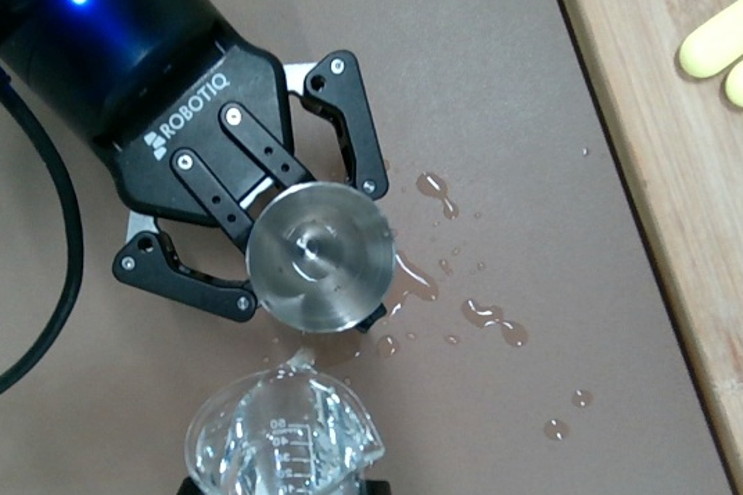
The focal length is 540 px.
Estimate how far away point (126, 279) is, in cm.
16.3
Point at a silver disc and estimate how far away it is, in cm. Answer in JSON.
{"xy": [322, 251], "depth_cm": 13.5}
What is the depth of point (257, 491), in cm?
14.1
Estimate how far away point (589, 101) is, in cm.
27.1
